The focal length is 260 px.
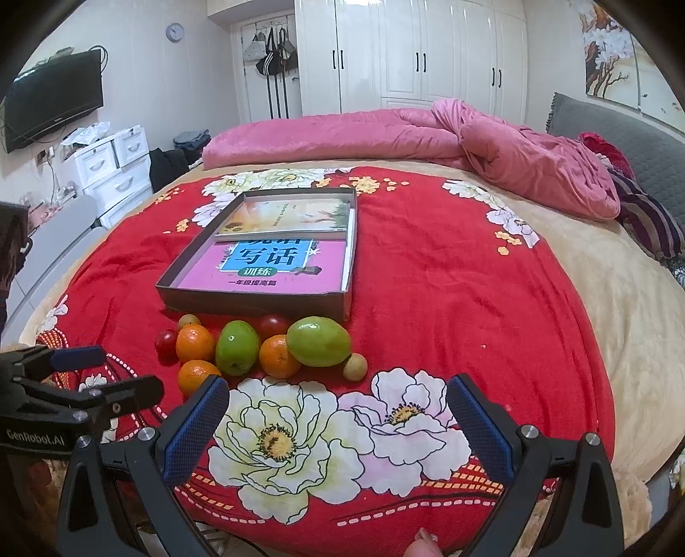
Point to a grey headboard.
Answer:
(621,124)

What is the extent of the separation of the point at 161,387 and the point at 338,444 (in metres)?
0.12

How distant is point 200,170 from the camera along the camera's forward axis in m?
0.83

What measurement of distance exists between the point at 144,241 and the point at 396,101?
8.691 feet

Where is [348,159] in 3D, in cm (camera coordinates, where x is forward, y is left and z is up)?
(75.0, -2.8, 44.6)

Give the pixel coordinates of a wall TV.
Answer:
[52, 103]

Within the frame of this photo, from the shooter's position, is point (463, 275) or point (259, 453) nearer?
point (259, 453)

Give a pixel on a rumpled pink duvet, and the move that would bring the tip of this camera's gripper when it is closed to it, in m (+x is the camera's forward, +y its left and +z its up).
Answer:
(428, 137), offset (0.563, -0.285, 0.556)

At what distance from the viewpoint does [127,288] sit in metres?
0.30

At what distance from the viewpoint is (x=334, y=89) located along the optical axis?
199.6 cm

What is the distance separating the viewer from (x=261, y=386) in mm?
210

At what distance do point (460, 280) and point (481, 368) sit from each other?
0.399ft

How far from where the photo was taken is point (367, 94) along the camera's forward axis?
201.4 centimetres

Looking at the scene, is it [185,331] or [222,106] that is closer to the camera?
[185,331]

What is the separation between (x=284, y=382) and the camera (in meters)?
0.21

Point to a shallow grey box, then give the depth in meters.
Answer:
(257,300), 0.243 meters

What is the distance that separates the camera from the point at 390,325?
243mm

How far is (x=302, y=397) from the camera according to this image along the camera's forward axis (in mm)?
199

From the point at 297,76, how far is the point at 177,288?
342.9 cm

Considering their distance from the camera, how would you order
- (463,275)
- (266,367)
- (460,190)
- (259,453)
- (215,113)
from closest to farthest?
(259,453), (266,367), (463,275), (460,190), (215,113)

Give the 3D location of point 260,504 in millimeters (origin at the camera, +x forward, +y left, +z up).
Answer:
(144, 59, -150)
